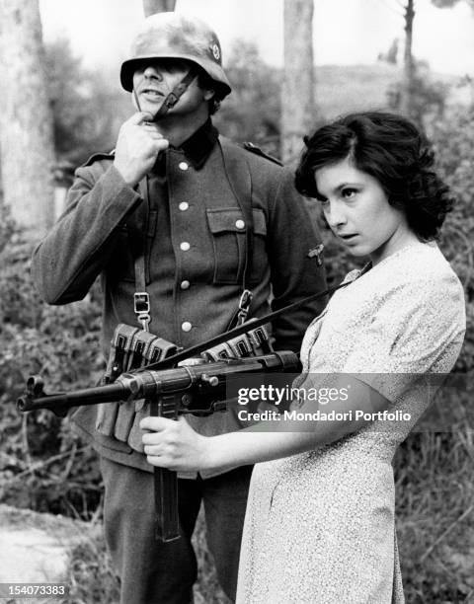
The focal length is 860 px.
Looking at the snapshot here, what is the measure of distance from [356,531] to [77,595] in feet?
6.55

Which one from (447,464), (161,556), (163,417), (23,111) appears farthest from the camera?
(23,111)

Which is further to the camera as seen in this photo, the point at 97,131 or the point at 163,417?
the point at 97,131

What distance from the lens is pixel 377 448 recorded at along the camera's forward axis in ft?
6.21

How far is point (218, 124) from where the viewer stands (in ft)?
34.5

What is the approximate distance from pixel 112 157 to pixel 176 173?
0.22m

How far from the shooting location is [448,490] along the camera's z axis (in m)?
3.94

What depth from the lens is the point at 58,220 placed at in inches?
99.7

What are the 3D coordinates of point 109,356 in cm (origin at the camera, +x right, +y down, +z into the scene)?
(-38, 16, 256)

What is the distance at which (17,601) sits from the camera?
3.53m

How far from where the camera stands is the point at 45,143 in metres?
5.97

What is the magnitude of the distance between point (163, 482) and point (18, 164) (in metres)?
4.29

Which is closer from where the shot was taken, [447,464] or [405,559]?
[405,559]

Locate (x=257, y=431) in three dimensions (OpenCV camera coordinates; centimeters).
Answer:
(4, 28, 186)

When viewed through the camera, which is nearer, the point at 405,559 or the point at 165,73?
the point at 165,73

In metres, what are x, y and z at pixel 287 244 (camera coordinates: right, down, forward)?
(0.16, -0.18, 2.70)

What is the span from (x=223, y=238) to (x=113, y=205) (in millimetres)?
372

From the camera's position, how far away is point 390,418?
73.8 inches

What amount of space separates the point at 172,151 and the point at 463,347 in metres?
2.20

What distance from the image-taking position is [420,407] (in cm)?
191

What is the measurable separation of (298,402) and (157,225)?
79 centimetres

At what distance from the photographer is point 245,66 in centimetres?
1201

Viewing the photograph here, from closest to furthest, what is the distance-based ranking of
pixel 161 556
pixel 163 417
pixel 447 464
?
1. pixel 163 417
2. pixel 161 556
3. pixel 447 464
